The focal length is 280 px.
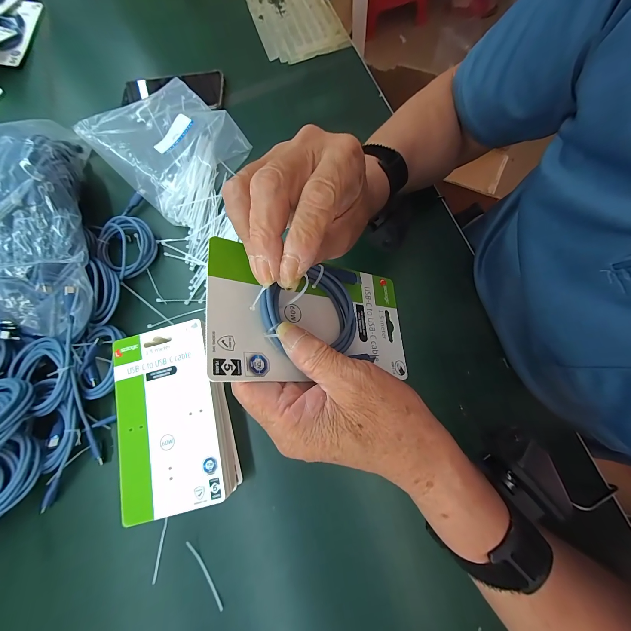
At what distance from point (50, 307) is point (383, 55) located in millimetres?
2001

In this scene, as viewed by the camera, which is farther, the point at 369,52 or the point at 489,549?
the point at 369,52

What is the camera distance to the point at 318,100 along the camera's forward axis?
43.3 cm

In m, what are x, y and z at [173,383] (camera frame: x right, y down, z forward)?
(-0.147, 0.070, 0.290)

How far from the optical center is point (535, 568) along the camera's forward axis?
0.525 feet

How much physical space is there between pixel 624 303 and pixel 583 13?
0.197 metres

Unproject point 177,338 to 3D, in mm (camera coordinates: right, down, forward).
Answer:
(-149, 25, 301)

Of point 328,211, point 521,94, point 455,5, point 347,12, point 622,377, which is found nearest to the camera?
point 328,211

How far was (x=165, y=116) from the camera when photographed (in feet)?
1.386

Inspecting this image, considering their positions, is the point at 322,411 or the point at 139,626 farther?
the point at 139,626

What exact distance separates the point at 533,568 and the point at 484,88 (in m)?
0.378

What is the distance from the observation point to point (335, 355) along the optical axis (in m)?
0.171

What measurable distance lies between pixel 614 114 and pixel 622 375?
0.159 meters

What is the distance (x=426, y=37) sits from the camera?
157.8cm

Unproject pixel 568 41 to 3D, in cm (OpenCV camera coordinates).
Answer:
(18.0, -19.5, 19.9)

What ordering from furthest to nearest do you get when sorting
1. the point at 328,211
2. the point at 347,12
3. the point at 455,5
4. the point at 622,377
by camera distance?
the point at 455,5 > the point at 347,12 > the point at 622,377 > the point at 328,211

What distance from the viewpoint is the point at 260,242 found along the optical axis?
0.499 feet

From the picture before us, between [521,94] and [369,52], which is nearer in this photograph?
[521,94]

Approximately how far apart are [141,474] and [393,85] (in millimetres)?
1049

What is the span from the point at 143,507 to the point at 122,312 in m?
0.226

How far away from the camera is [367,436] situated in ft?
0.498

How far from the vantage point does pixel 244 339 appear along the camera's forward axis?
0.180 m

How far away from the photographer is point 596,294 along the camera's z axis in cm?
19.1
